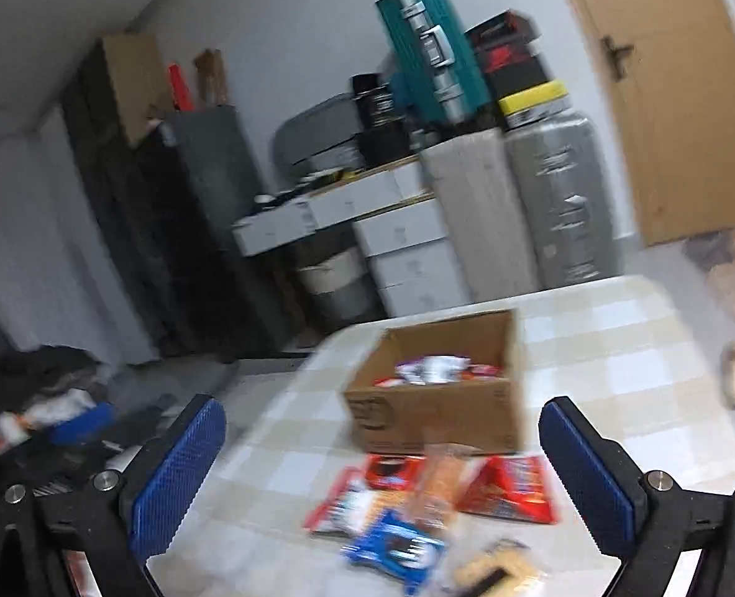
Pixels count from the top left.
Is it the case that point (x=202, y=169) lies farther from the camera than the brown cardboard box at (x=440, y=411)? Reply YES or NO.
YES
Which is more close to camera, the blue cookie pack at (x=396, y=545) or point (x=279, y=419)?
blue cookie pack at (x=396, y=545)
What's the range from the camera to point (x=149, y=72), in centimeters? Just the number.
211.8
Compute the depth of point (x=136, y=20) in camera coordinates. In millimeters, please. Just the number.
2103
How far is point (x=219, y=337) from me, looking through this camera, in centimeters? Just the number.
247.3
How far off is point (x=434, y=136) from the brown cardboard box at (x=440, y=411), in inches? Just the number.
53.2
